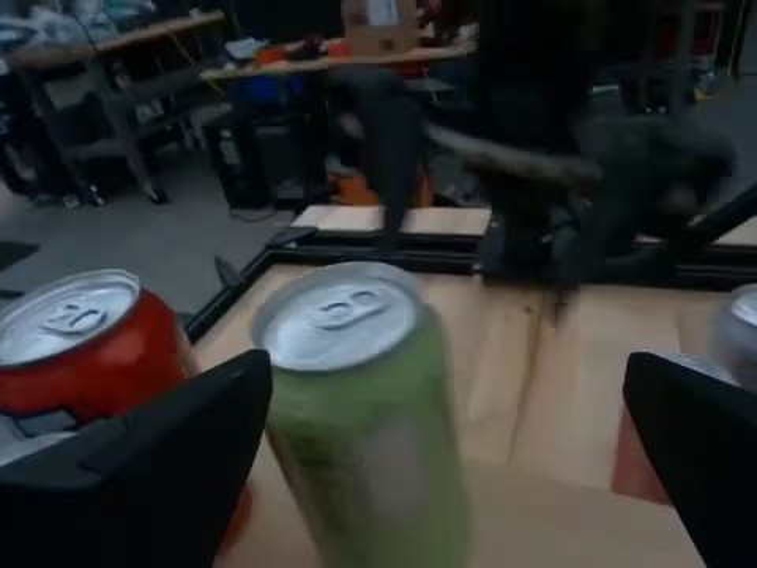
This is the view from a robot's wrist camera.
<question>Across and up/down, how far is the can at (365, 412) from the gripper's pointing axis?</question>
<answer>0.8 inches left; 0.9 inches down</answer>
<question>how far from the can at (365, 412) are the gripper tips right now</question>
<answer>1.4 inches</answer>
